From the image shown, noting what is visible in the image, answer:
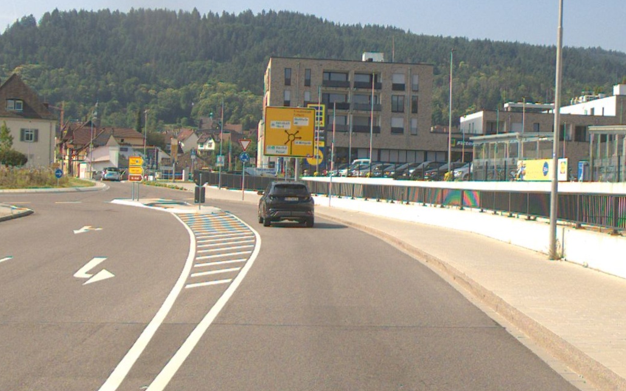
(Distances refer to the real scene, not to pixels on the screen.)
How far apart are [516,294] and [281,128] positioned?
47226mm

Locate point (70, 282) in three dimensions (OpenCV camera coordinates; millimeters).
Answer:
(-3699, 1256, 15044)

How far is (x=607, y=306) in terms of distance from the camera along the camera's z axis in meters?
11.7

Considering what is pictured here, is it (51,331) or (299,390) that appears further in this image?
(51,331)

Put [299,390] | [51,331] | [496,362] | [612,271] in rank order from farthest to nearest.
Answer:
[612,271]
[51,331]
[496,362]
[299,390]

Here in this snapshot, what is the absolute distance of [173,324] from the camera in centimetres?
1072

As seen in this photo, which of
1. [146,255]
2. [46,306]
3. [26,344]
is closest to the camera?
[26,344]

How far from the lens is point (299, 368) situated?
8264 millimetres

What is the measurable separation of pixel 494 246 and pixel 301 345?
1570 centimetres

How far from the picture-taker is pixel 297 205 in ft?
116

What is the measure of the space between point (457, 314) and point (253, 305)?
2.59 m

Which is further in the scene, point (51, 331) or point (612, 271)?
point (612, 271)

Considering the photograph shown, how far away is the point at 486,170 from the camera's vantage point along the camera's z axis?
55969 mm

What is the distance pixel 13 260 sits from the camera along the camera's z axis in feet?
61.8

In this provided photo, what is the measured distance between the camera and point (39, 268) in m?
17.2

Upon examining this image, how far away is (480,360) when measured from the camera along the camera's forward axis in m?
8.82

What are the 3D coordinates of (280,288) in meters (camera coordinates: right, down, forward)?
(-0.48, 1.31, 14.55)

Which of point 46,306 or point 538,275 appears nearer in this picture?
point 46,306

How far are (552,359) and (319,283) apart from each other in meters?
6.74

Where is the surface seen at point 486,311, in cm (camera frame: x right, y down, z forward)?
(215, 137, 1215)

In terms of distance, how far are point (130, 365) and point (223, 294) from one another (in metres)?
5.32

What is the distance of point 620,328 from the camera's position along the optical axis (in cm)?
1002

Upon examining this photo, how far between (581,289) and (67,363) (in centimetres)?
806
